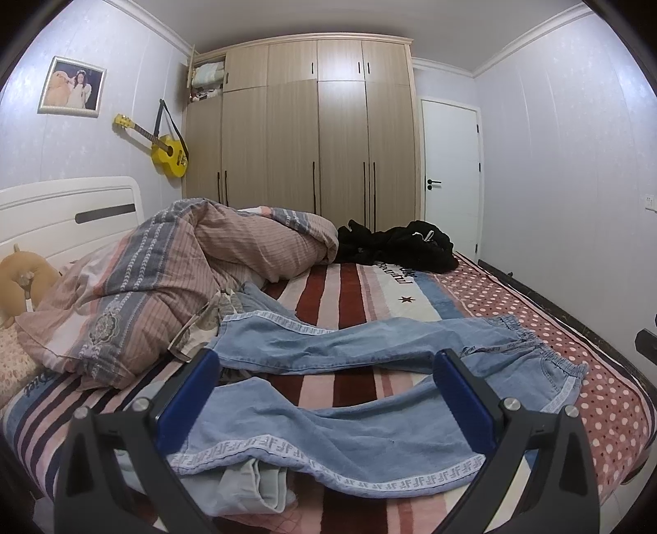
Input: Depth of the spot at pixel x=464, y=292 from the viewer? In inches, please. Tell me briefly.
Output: Looks like 31.9 inches.
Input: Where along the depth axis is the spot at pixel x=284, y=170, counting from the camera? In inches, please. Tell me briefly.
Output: I'd say 76.3 inches.
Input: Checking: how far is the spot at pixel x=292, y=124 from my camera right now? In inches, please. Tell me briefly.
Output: It's about 71.1 inches away.
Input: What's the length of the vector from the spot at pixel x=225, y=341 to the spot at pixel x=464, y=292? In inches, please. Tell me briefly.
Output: Just about 30.7 inches.
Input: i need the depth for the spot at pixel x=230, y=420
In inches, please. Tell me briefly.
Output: Depth: 10.1 inches.
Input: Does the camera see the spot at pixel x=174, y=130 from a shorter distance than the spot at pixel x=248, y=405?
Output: nope
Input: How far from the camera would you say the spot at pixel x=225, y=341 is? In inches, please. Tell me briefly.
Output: I'd estimate 18.4 inches.
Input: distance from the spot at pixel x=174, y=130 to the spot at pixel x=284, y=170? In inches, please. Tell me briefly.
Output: Roughly 44.6 inches.
